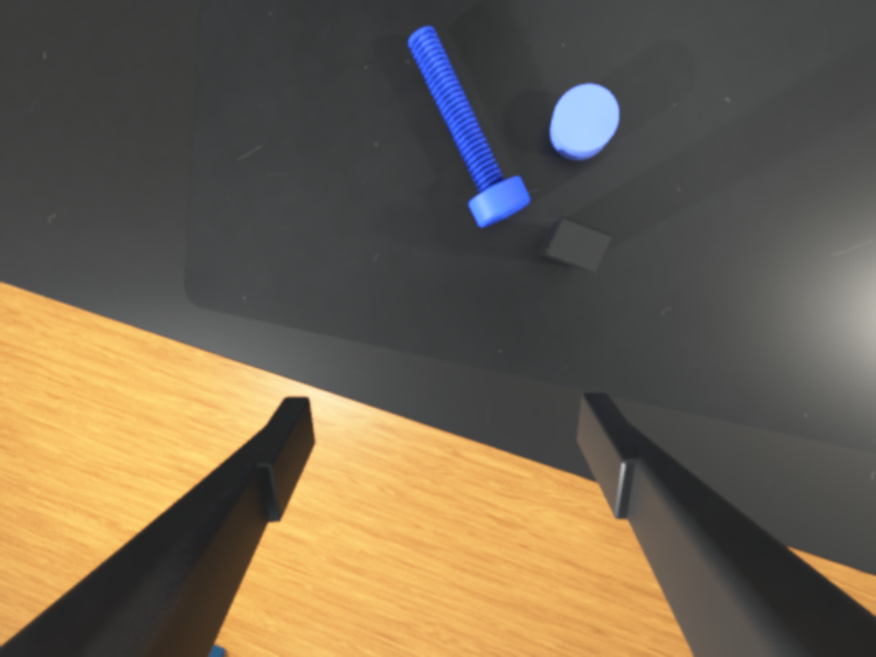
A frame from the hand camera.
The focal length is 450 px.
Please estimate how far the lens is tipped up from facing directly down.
about 14 deg
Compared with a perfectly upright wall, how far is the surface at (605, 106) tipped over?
about 90 deg
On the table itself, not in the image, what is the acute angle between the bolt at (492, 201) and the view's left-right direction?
about 63 deg
